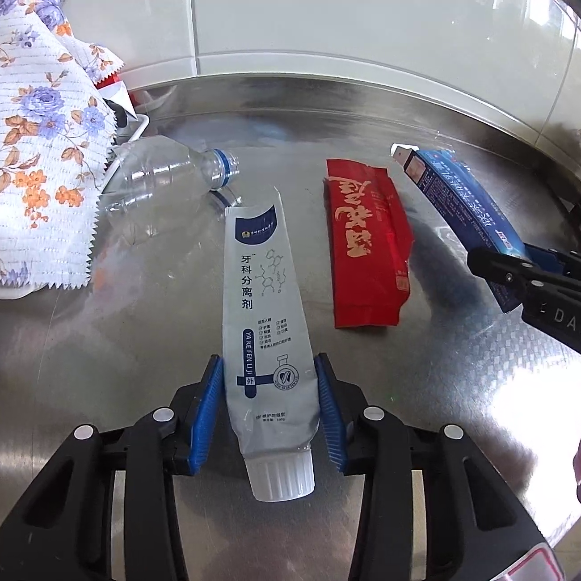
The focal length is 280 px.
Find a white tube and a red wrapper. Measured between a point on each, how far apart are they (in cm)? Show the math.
White tube: at (269, 372), depth ≈ 11.3 cm
Red wrapper: at (371, 234), depth ≈ 15.9 cm
Difference across the image ≈ 9.4 cm
Depth difference = 15.9 − 11.3 = 4.6 cm
Straight-line distance = √(difference across the image² + depth difference²) = √(9.4² + 4.6²) = 10.5 cm
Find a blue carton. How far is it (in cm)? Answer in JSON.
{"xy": [443, 178], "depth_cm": 14.9}
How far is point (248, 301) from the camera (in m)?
0.134
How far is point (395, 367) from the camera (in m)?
0.132
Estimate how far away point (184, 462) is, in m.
0.062
